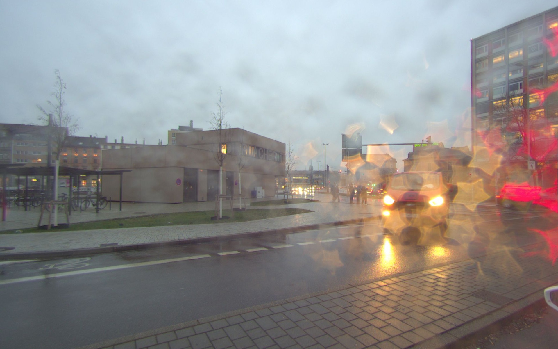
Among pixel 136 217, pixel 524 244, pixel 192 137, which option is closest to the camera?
pixel 524 244

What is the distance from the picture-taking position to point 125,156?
25190 millimetres

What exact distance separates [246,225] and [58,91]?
29.7ft

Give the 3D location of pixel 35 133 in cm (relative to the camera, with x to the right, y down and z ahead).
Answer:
(-937, -158, 1092)

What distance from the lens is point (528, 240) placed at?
6.78m

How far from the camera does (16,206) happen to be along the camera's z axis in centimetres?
1854

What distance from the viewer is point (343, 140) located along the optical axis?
26.1 m

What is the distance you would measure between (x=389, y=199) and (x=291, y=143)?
17018 millimetres

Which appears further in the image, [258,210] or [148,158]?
[148,158]

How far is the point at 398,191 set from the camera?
9582mm

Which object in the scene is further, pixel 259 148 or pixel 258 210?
pixel 259 148

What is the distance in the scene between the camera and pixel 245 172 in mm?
32832

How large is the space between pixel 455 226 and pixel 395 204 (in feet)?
6.11

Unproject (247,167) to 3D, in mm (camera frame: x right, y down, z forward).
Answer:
(-3902, -1069, 33079)

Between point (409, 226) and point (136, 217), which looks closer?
point (409, 226)

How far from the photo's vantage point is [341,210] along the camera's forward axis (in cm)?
1594

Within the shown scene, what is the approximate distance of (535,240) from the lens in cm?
647

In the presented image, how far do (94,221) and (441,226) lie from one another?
14348 mm

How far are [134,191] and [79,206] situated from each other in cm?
762

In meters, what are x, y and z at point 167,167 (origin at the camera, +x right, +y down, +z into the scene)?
(-9.18, -0.69, 23.09)

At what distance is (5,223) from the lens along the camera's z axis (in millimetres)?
11880

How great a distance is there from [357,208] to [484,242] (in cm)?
979

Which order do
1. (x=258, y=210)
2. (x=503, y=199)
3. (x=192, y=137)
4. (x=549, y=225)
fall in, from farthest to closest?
(x=192, y=137), (x=503, y=199), (x=258, y=210), (x=549, y=225)
